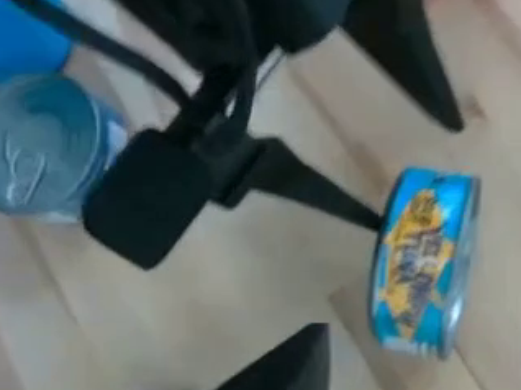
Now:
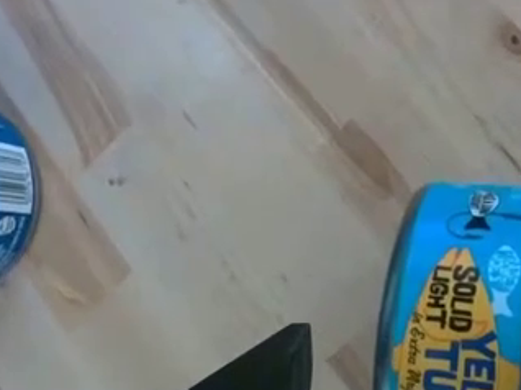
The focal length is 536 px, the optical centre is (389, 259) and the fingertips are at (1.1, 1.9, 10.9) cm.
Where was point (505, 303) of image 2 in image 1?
[448, 214]
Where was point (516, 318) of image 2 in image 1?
[454, 222]
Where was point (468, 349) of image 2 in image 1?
[427, 235]
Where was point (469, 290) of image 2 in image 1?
[430, 207]
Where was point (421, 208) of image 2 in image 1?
[404, 180]
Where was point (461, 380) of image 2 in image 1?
[421, 251]
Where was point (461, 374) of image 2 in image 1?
[421, 248]
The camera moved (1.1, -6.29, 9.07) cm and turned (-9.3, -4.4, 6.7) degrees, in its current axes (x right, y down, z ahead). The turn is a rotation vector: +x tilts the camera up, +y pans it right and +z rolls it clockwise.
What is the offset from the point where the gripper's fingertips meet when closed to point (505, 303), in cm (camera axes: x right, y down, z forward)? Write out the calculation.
In image 1: (448, 214)
Lens distortion: small
With the camera's turn undone = (448, 214) rotated by (9.3, 4.4, -6.7) degrees = (481, 114)
Shift in y = 114 - 303 = -189 px
Pixels from centre = 114 - 259 = -145 px
Depth = (focal length · move down - pixels from centre · move ahead) / shift = (536 · (-6.29) - (-145) · 9.07) / (-189) = (-3371.44 - (-1315.15)) / (-189) = -2056.29 / (-189) = 10.9 cm
Right of the camera = (x - centre x) · depth / focal length = (505 - 389) · 10.9 / 536 = 2.4 cm
Down from the camera = (y - centre y) · depth / focal length = (303 - 259) · 10.9 / 536 = 0.9 cm
Offset = (right, down, depth) - fingertips = (2.4, 0.9, 10.9) - (1.1, 1.9, 10.9) = (1.3, -1.0, 0.0) cm
Between the fingers? yes
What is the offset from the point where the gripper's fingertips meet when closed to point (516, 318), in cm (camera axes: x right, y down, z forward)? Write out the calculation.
In image 1: (454, 222)
Lens distortion: small
With the camera's turn undone = (454, 222) rotated by (9.3, 4.4, -6.7) degrees = (488, 122)
Shift in y = 122 - 318 = -196 px
Pixels from centre = 122 - 259 = -137 px
Depth = (focal length · move down - pixels from centre · move ahead) / shift = (536 · (-6.29) - (-137) · 9.07) / (-196) = (-3371.44 - (-1242.59)) / (-196) = -2128.85 / (-196) = 10.9 cm
Right of the camera = (x - centre x) · depth / focal length = (516 - 389) · 10.9 / 536 = 2.6 cm
Down from the camera = (y - centre y) · depth / focal length = (318 - 259) · 10.9 / 536 = 1.2 cm
Offset = (right, down, depth) - fingertips = (2.6, 1.2, 10.9) - (1.1, 1.9, 10.9) = (1.5, -0.7, 0.0) cm
Between the fingers? yes
